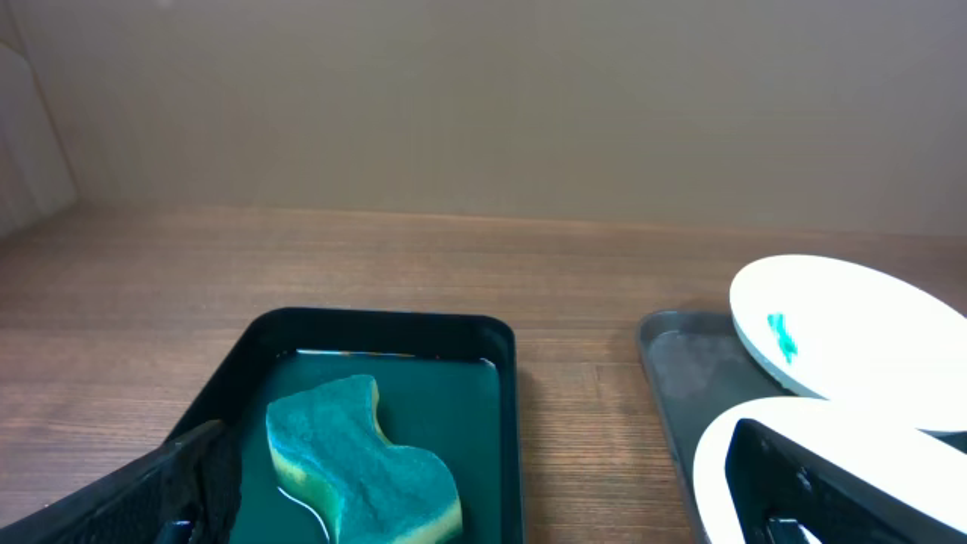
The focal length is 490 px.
### left/right distance from the fingertips to the green sponge at (378, 488)
I need it in centimetres. A rough figure will do. Reply in plain English.
About 5 cm left.

### Along the tool's pointing axis, how far past the tip is the green sponge at (378, 488) in centimetres? A rough figure will do. Reply in plain English.
About 10 cm.

### Teleop check: in the wrist view, should I jog up or down to line up with the green sponge at (378, 488), and how far in centimetres? A rough figure will do. Reply in plain English.
A correction of 13 cm down.

